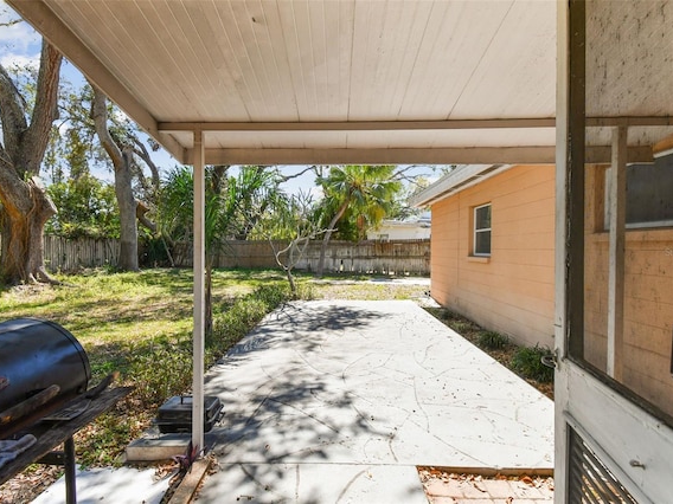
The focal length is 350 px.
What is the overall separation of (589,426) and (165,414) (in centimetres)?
260

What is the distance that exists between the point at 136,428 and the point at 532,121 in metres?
3.73

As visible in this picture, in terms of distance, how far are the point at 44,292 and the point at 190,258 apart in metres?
9.10

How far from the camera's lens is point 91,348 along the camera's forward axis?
490 cm

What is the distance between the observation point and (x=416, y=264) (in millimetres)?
16376

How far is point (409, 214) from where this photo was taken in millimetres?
31150

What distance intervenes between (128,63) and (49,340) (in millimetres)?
1404

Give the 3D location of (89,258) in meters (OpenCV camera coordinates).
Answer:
(-10.44, 0.28, 14.60)

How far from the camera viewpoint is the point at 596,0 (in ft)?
3.73

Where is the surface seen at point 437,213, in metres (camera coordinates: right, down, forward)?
(2.62, -0.99, 9.18)

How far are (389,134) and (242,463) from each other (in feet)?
8.26

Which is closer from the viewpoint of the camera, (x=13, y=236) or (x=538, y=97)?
(x=538, y=97)

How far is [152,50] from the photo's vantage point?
165 cm

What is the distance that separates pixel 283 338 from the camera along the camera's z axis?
5.36m

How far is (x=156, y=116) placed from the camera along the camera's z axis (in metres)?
2.36

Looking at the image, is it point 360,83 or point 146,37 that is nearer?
point 146,37

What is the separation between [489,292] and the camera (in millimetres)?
6112

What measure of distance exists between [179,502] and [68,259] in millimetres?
15071

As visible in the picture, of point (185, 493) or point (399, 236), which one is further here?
point (399, 236)

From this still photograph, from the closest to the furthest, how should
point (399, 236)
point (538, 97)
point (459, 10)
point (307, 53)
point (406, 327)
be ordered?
point (459, 10) → point (307, 53) → point (538, 97) → point (406, 327) → point (399, 236)

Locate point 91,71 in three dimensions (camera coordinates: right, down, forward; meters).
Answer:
(-1.20, -0.89, 1.70)

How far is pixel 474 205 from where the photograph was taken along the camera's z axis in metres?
6.88

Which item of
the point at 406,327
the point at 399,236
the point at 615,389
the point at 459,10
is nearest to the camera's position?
the point at 615,389
